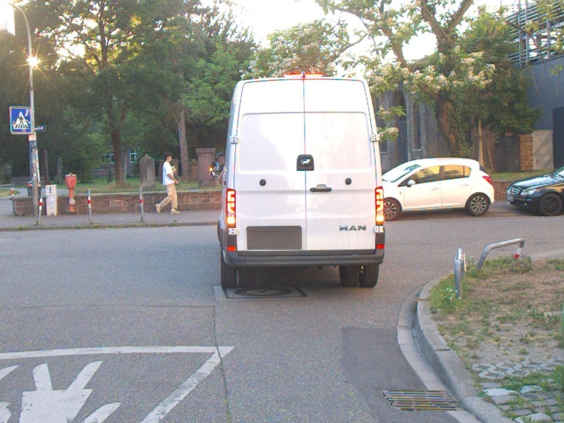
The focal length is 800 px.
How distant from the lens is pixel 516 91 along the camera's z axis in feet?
115

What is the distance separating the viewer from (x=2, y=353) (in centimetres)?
685

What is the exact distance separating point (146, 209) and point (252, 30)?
146 feet

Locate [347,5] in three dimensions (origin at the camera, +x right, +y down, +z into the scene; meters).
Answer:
(1.98, -5.95, 24.15)

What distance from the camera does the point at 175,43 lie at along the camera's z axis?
141 feet

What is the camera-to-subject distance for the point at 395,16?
23.2 m

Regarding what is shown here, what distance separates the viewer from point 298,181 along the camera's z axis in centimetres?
939

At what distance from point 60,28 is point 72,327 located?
133ft

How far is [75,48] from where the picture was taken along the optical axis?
163 ft

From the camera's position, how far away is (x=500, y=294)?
9.00 m

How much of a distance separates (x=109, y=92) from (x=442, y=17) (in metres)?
17.9

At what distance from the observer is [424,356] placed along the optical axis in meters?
6.97

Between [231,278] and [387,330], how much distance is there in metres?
2.95

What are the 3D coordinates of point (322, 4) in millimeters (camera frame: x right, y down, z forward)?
(1183, -5716, 23143)

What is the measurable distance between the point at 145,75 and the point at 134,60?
2.33 m

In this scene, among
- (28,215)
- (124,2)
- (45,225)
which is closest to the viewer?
(45,225)

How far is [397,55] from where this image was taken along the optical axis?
2620cm

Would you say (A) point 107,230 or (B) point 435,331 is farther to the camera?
(A) point 107,230

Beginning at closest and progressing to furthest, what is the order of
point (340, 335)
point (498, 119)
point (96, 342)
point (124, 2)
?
point (96, 342) < point (340, 335) < point (498, 119) < point (124, 2)

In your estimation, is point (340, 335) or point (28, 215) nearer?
point (340, 335)

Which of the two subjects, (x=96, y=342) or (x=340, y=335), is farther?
(x=340, y=335)

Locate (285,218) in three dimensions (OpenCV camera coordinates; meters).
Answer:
(0.04, 0.08, 9.43)

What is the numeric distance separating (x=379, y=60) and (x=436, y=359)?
1733 cm
